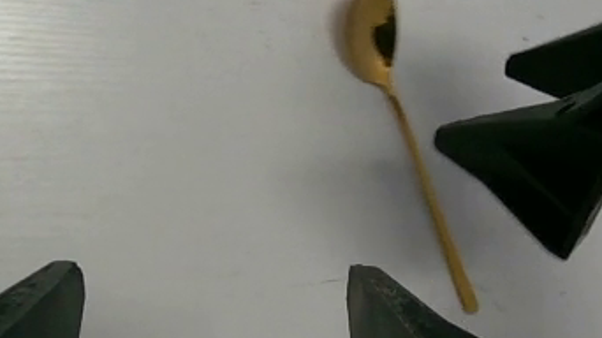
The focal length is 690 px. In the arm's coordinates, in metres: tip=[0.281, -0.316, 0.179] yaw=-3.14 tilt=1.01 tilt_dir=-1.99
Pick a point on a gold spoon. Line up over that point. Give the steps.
Gold spoon: at (368, 27)
Where the gripper would land: (12, 240)
Offset right in the image: about 0.172 m
Offset up in the image: about 0.106 m
Image right, in the arm's axes = (cos(yaw), sin(yaw)) = (cos(-3.14), sin(-3.14)) = (-1.000, -0.002)
Image up, in the arm's axes = (-sin(yaw), cos(yaw)) = (0.002, -1.000)
Move = offset right * image right + offset up * image up = 0.172 * (-1.000, -0.002) + 0.106 * (0.002, -1.000) = (-0.172, -0.106) m
Goal = tip + move = (0.281, -0.316) + (-0.172, -0.106) = (0.109, -0.422) m
Distance to move = sqrt((-0.172)^2 + (-0.106)^2) = 0.202 m
Lined up to begin with (within 0.02 m)? 0.202 >= 0.02, so no
